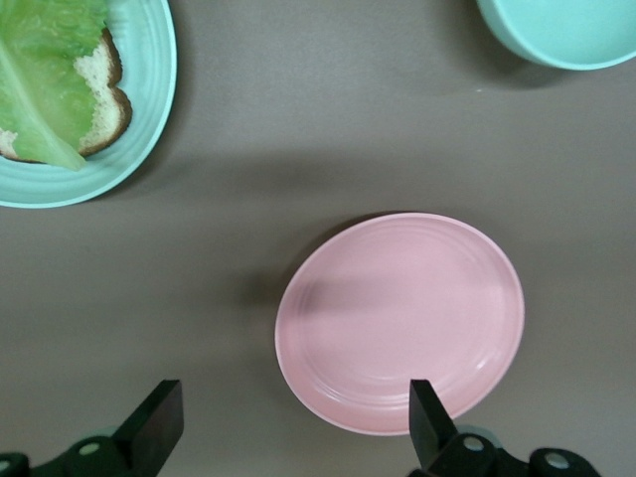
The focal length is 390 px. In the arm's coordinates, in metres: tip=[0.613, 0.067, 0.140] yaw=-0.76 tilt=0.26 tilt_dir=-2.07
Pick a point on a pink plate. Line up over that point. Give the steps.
Pink plate: at (409, 297)
Where the gripper would land: (294, 271)
Offset right in the picture ≈ 0.093 m
Offset up in the picture ≈ -0.036 m
Picture right, in the arm's axes = (cos(yaw), sin(yaw)) = (cos(-0.76), sin(-0.76)) = (0.725, -0.689)
Picture up, in the arm's axes = (-sin(yaw), cos(yaw)) = (0.689, 0.725)
Move = offset right × picture right + offset up × picture up = 0.093 × (0.725, -0.689) + (-0.036) × (0.689, 0.725) = (0.043, -0.090) m
Target = tip + move = (0.613, 0.067) + (0.043, -0.090) = (0.656, -0.023) m
Length of the move = √(0.043² + (-0.090)²) = 0.100 m
Lined up before the move (within 0.02 m)? 0.100 ≥ 0.02, so no
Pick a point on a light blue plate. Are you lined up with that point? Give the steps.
Light blue plate: at (140, 24)
Where the gripper would land: (294, 271)
Offset right in the picture ≈ -0.088 m
Offset up in the picture ≈ 0.164 m
Picture right, in the arm's axes = (cos(yaw), sin(yaw)) = (cos(-0.76), sin(-0.76)) = (0.725, -0.689)
Picture up, in the arm's axes = (-sin(yaw), cos(yaw)) = (0.689, 0.725)
Move = offset right × picture right + offset up × picture up = -0.088 × (0.725, -0.689) + 0.164 × (0.689, 0.725) = (0.049, 0.180) m
Target = tip + move = (0.613, 0.067) + (0.049, 0.180) = (0.662, 0.247) m
Length of the move = √(0.049² + 0.180²) = 0.187 m
Lined up (within 0.02 m)? 0.187 ≥ 0.02, so no
